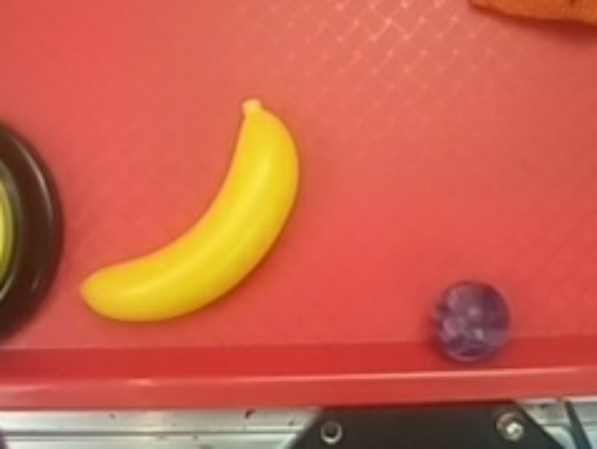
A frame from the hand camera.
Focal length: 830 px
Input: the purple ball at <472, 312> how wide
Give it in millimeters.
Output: 24 mm
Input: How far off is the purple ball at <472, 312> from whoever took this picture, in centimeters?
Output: 26.9 cm
